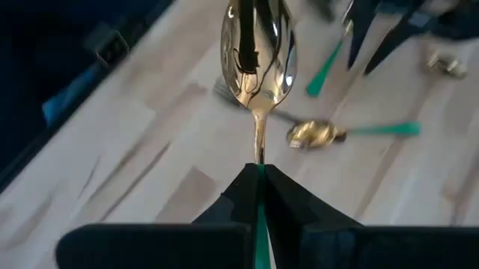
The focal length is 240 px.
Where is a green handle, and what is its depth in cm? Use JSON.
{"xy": [408, 129], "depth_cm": 36.1}
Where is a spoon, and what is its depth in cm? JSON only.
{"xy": [258, 42], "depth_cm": 10.8}
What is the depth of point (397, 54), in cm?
39.1
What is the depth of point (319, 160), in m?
0.347
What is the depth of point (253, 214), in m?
0.064
